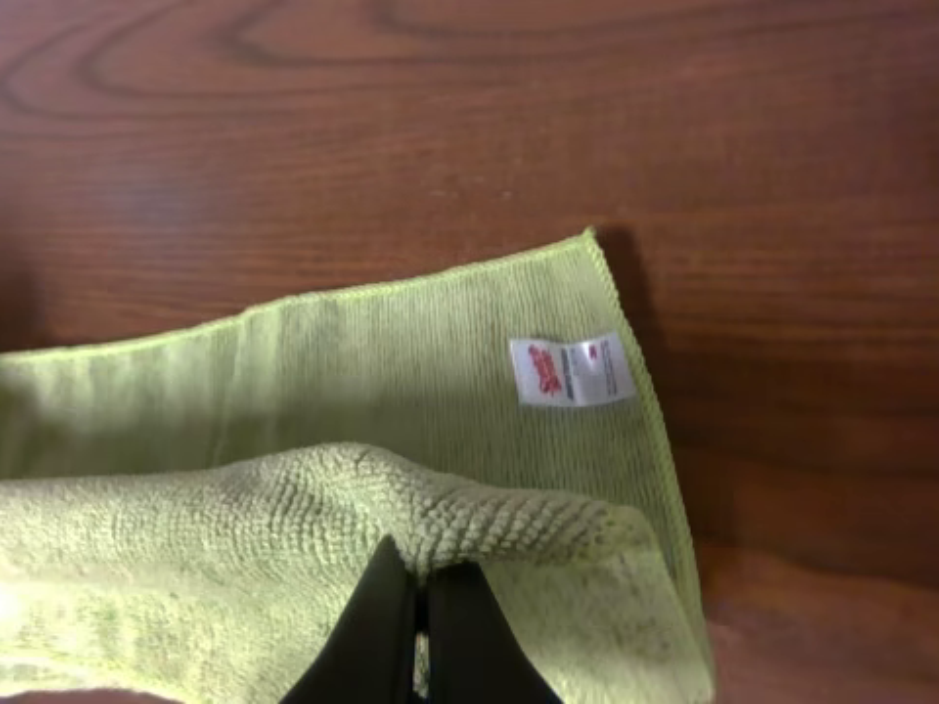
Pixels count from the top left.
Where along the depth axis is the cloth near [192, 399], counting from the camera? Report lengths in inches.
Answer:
Approximately 10.0 inches.
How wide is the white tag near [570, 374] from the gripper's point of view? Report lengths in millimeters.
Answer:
Approximately 20 millimeters.
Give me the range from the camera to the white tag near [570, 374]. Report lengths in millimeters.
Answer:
Approximately 201 millimeters.
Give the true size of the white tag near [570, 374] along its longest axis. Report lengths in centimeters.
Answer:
Approximately 3.4 centimeters.
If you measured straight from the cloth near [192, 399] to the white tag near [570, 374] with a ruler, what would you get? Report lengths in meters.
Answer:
Approximately 0.149 meters.
